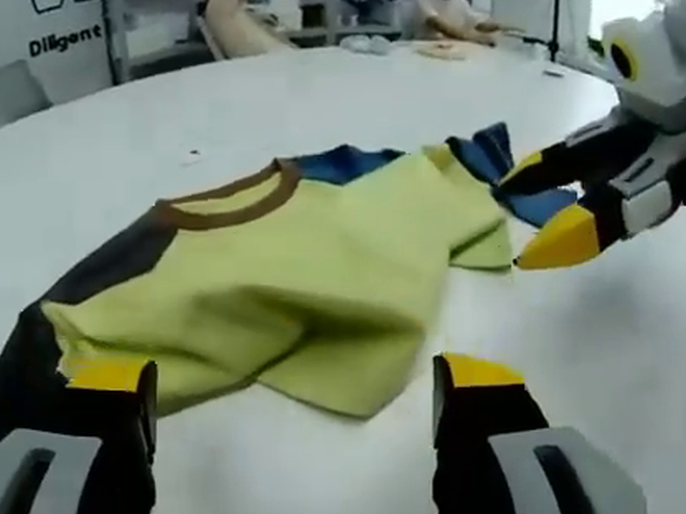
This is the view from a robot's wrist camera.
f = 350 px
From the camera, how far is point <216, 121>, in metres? I'd say 0.442 m.
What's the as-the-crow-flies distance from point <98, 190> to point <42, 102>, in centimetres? I get 172.2 cm.
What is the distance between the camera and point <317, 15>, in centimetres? 227.2 cm from the camera.
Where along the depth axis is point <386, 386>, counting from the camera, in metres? Its depth is about 0.160 m.
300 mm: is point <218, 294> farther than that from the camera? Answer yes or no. No
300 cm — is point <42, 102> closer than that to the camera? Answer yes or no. Yes
